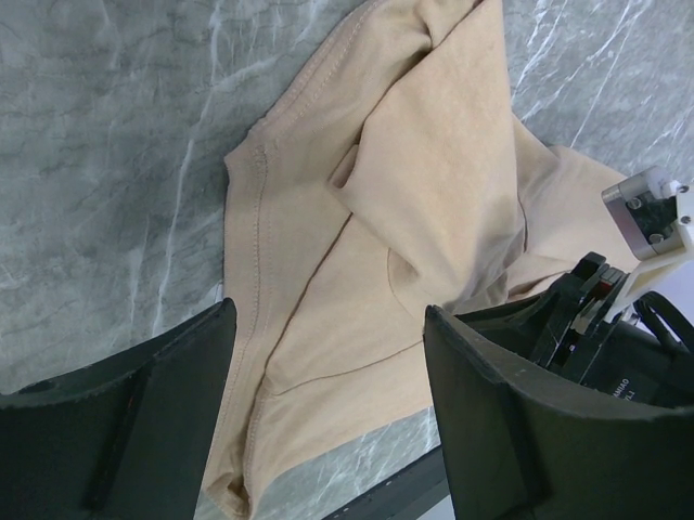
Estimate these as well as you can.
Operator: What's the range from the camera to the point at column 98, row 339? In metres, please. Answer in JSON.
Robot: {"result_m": 0.179}
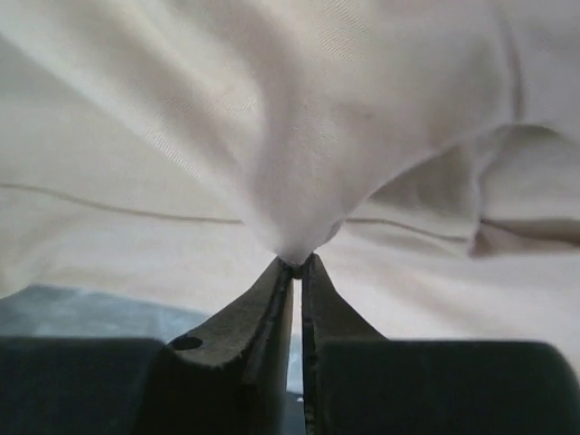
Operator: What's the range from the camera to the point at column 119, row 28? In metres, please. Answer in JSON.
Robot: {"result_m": 0.134}
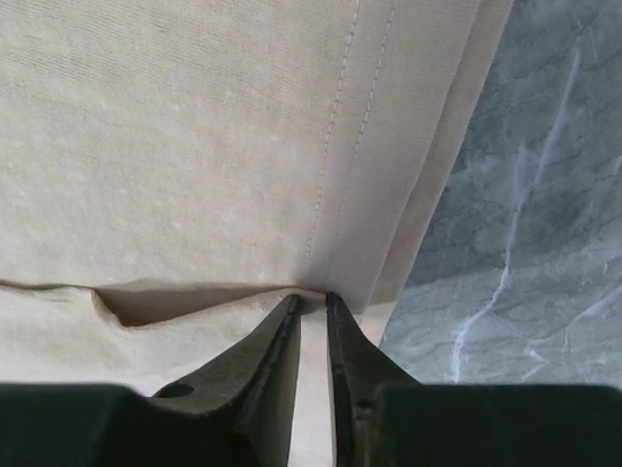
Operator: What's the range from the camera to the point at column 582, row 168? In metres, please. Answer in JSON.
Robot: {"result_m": 0.104}
